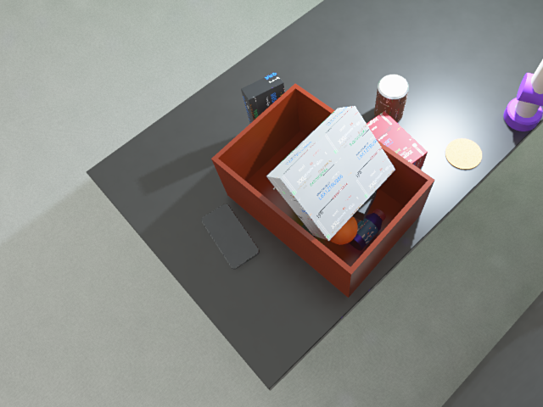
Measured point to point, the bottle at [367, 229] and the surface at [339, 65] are 51.4 centimetres apart.
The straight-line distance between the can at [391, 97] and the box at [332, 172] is 32.5 centimetres.
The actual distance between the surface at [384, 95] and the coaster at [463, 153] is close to 24.4 centimetres.
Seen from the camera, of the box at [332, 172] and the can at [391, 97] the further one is the can.
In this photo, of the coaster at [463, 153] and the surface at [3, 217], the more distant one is the surface at [3, 217].
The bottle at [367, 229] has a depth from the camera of 100.9 centimetres.
